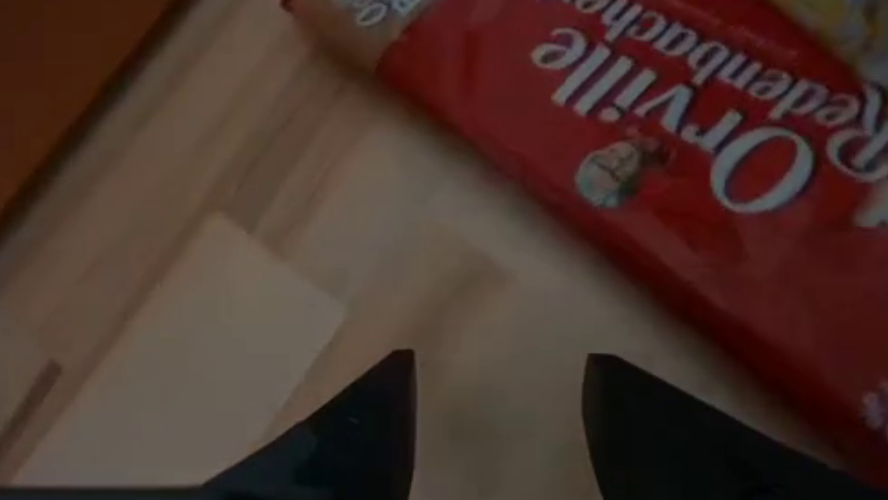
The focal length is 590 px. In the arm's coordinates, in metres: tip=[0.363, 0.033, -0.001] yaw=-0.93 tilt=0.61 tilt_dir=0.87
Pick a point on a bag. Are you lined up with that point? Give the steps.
Bag: pixel (722, 120)
Going straight down, the gripper lands at: (509, 383)
Error right in the image ≈ 0.041 m
Error up in the image ≈ 0.047 m
Image right, in the arm's axes = (cos(yaw), sin(yaw)) = (cos(-0.93), sin(-0.93)) = (0.598, -0.802)
Image up, in the arm's axes = (-sin(yaw), cos(yaw)) = (0.802, 0.598)
Move = error right × image right + error up × image up = 0.041 × (0.598, -0.802) + 0.047 × (0.802, 0.598) = (0.062, -0.005) m
Goal = tip + move = (0.363, 0.033) + (0.062, -0.005) = (0.425, 0.028) m
Length of the move = √(0.062² + (-0.005)²) = 0.062 m
Lined up (within 0.02 m)? 0.062 ≥ 0.02, so no
